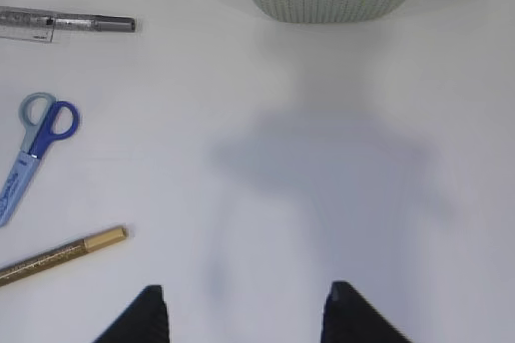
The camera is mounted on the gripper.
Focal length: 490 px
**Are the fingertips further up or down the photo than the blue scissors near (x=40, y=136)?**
Down.

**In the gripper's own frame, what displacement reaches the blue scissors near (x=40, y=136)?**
Left: 170 millimetres, then down: 58 millimetres, then forward: 316 millimetres.

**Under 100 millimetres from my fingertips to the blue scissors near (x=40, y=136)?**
No.

